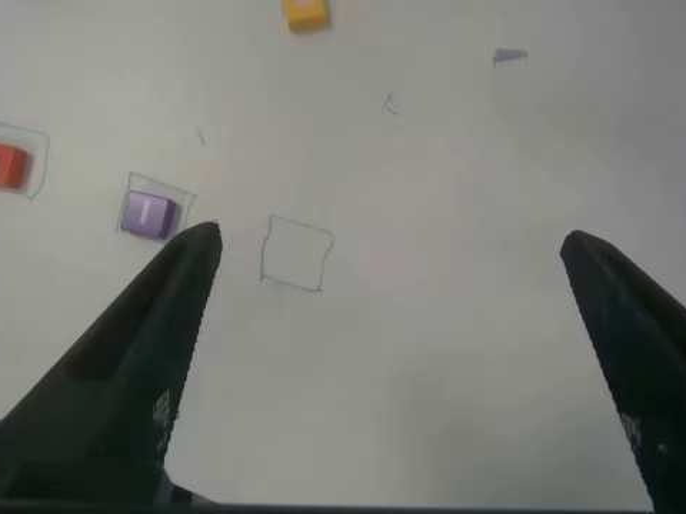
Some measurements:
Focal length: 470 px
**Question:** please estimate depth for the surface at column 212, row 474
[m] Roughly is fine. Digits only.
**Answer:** 0.34

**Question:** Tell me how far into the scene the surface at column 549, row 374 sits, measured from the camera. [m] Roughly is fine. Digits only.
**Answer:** 0.35

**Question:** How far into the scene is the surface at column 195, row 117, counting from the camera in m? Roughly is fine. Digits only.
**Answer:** 0.36

